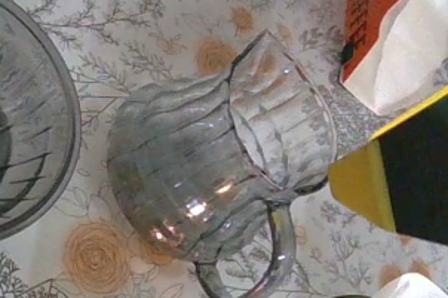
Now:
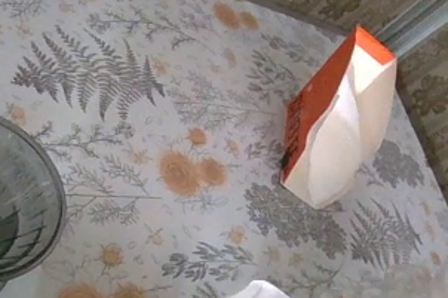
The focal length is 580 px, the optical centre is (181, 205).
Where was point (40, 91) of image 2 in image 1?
out of view
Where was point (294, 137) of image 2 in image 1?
[360, 23]
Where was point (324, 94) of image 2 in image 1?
out of view
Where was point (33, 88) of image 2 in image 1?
out of view
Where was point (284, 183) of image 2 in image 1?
[344, 82]
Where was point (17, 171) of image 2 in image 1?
[6, 66]
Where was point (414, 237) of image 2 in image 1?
out of view
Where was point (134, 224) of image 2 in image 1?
hidden
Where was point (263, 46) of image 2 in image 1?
out of view
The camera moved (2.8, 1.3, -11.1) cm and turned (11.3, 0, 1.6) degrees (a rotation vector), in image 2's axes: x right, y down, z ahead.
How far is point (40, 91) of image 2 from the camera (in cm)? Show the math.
Match in image 1: out of view, so can't triangulate
Estimated depth ≈ 47.6 cm
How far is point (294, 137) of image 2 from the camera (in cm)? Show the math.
Match in image 1: (360, 23)
Lens distortion: small
Without the rotation = (360, 23) rotated by (-11.3, 0, -1.6) degrees = (349, 138)
Parallax in x = 349 - 294 = 55 px
Pixels from centre = 349 - 181 = 168 px
Depth = (focal length · move right - pixels from centre · move ahead) / parallax = (580 · 2.8 - 168 · (-11.1)) / 55 = (1624 - (-1864.8)) / 55 = 3488.8 / 55 = 63.4 cm
